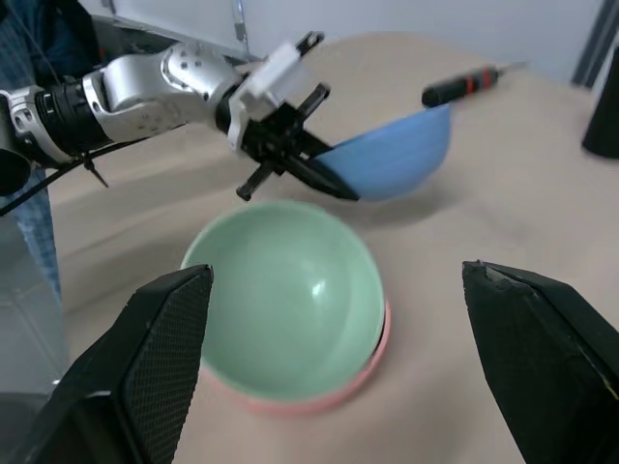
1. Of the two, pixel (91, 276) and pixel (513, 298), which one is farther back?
pixel (91, 276)
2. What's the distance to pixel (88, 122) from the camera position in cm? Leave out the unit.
31.8
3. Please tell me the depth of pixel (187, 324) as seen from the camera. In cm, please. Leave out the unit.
8.1
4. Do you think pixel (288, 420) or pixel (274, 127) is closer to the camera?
pixel (288, 420)
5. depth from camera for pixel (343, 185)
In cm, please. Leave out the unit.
33.9
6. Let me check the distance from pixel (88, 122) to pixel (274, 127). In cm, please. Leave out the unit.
15.6
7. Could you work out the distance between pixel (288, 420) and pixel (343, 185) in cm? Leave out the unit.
19.3
